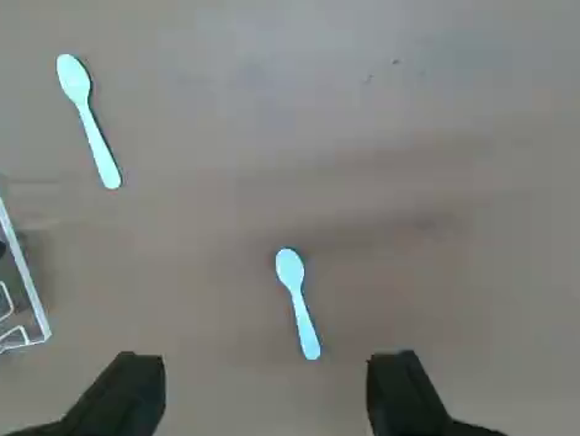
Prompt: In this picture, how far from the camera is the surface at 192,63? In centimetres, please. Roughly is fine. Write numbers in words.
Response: fifty-three centimetres

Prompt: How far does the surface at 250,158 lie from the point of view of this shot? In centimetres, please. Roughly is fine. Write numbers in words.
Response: fifty-five centimetres

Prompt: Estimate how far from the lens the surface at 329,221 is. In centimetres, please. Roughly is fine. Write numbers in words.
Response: fifty-seven centimetres

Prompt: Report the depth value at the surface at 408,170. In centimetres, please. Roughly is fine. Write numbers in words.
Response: fifty-five centimetres

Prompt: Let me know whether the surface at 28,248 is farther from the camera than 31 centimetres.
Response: yes

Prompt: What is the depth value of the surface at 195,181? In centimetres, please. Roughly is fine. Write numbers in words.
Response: fifty-seven centimetres

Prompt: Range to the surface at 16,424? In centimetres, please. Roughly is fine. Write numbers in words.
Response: sixty-eight centimetres

